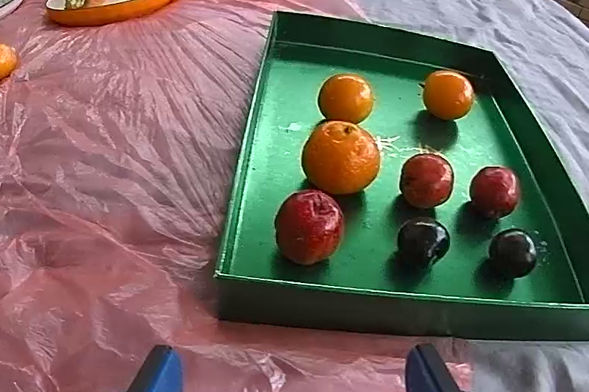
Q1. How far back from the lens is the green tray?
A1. I'd estimate 18.7 centimeters.

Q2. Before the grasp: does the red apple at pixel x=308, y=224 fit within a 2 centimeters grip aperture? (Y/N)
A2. N

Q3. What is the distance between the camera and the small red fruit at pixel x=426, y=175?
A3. I'd say 25.3 centimeters.

